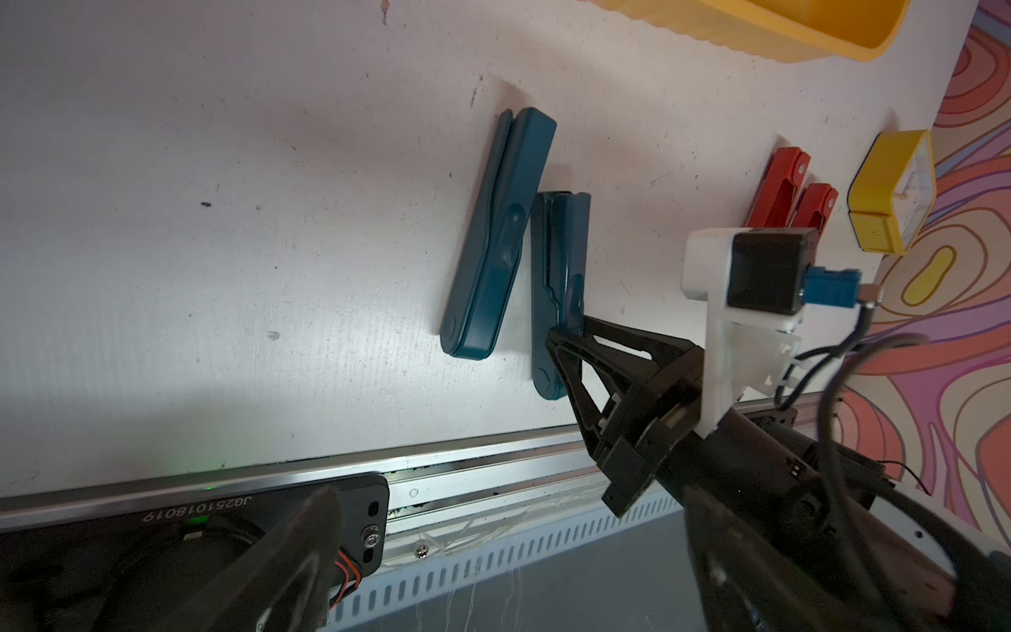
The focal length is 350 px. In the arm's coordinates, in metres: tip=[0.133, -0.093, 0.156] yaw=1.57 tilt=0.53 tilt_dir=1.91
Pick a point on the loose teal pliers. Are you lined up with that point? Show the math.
Loose teal pliers: pixel (501, 229)
Spot straight below the gripper: (391, 332)
Offset right in the picture ≈ 0.060 m
Offset up in the picture ≈ 0.057 m
Picture right, in the arm's axes = (cos(yaw), sin(yaw)) = (cos(1.57), sin(1.57)) = (0.001, 1.000)
Picture up, in the arm's axes = (-sin(yaw), cos(yaw)) = (-1.000, 0.001)
Move = offset right · picture right + offset up · picture up = 0.060 · (0.001, 1.000) + 0.057 · (-1.000, 0.001) = (-0.057, 0.060) m
New position = tip + move = (0.133, -0.093) + (-0.057, 0.060) = (0.076, -0.033) m
Distance to move = √((-0.057)² + 0.060²) = 0.083 m
Lined up (within 0.02 m)? 0.083 ≥ 0.02, so no
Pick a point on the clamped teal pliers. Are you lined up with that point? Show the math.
Clamped teal pliers: pixel (558, 257)
Spot straight below the gripper: (391, 332)
Offset right in the picture ≈ 0.104 m
Offset up in the picture ≈ 0.039 m
Picture right, in the arm's axes = (cos(yaw), sin(yaw)) = (cos(1.57), sin(1.57)) = (0.001, 1.000)
Picture up, in the arm's axes = (-sin(yaw), cos(yaw)) = (-1.000, 0.001)
Move = offset right · picture right + offset up · picture up = 0.104 · (0.001, 1.000) + 0.039 · (-1.000, 0.001) = (-0.039, 0.104) m
New position = tip + move = (0.133, -0.093) + (-0.039, 0.104) = (0.094, 0.011) m
Distance to move = √((-0.039)² + 0.104²) = 0.111 m
Lined up (within 0.02 m)? 0.111 ≥ 0.02, so no
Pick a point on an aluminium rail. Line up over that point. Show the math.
Aluminium rail: pixel (465, 454)
Spot straight below the gripper: (391, 332)
Offset right in the picture ≈ 0.045 m
Offset up in the picture ≈ -0.102 m
Picture right, in the arm's axes = (cos(yaw), sin(yaw)) = (cos(1.57), sin(1.57)) = (0.001, 1.000)
Picture up, in the arm's axes = (-sin(yaw), cos(yaw)) = (-1.000, 0.001)
Move = offset right · picture right + offset up · picture up = 0.045 · (0.001, 1.000) + (-0.102) · (-1.000, 0.001) = (0.102, 0.045) m
New position = tip + move = (0.133, -0.093) + (0.102, 0.045) = (0.235, -0.048) m
Distance to move = √(0.102² + 0.045²) = 0.111 m
Lined up before the move (within 0.02 m)? 0.111 ≥ 0.02, so no
